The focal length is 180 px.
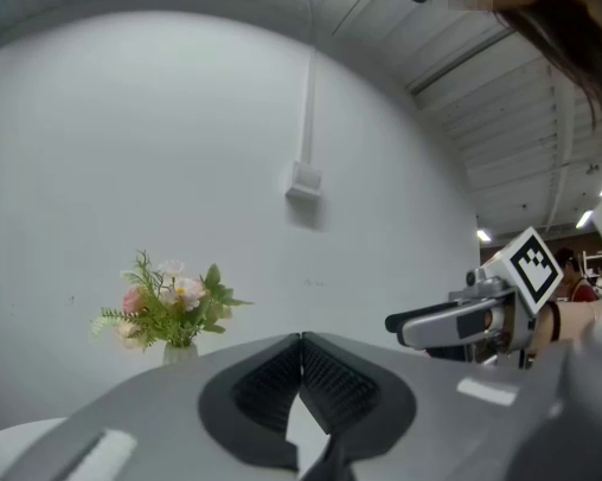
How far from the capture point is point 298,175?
433mm

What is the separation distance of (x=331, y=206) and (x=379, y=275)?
29.1 cm

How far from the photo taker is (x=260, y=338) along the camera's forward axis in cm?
37.9

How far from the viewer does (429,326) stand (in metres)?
0.120

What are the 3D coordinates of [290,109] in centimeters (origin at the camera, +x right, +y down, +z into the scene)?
(-2.9, -42.9, 51.1)

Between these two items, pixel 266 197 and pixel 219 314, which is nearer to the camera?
pixel 219 314

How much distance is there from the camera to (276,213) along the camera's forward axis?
443 mm

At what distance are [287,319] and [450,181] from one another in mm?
1481

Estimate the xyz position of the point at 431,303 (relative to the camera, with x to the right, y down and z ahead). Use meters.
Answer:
(0.649, 0.307, 0.745)

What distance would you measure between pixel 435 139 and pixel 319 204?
4.401 ft

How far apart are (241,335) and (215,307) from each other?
16.8 cm

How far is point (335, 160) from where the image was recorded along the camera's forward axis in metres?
0.559

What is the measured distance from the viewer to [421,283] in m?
0.706

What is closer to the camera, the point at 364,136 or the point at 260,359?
the point at 260,359

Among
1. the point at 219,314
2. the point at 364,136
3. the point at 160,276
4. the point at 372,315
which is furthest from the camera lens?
the point at 364,136

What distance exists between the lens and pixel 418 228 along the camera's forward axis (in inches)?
29.33

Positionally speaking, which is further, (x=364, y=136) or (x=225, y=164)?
(x=364, y=136)

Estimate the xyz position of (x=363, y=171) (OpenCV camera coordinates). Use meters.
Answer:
(0.226, -0.253, 0.613)

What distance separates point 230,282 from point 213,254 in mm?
73

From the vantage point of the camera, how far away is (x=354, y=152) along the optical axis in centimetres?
61.0

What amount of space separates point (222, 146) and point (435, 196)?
43.20 inches

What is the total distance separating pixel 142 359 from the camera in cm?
25.2

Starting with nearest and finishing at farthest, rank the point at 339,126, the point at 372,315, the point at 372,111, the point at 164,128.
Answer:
the point at 164,128, the point at 372,315, the point at 339,126, the point at 372,111
